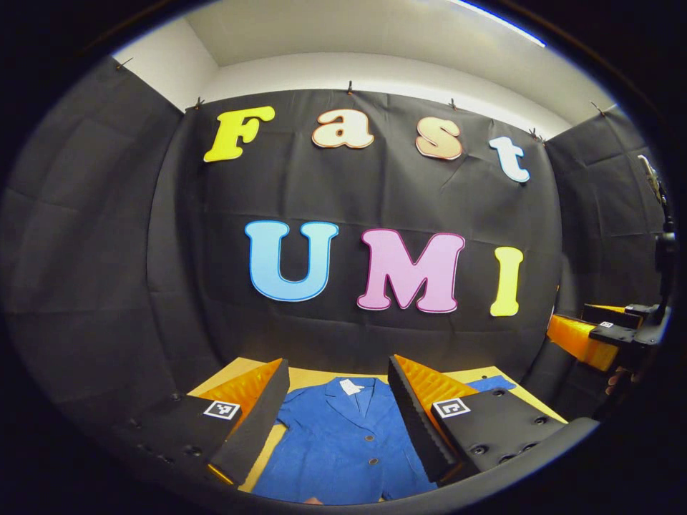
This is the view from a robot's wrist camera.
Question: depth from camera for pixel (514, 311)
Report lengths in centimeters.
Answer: Approx. 73 cm

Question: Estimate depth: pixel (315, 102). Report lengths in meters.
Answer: Approx. 0.77 m

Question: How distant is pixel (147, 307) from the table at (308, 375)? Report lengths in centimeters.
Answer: Approx. 76 cm

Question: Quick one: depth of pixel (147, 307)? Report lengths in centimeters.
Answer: Approx. 68 cm

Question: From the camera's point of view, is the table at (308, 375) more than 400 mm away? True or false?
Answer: True

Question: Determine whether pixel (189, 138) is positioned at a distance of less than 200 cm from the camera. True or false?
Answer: True

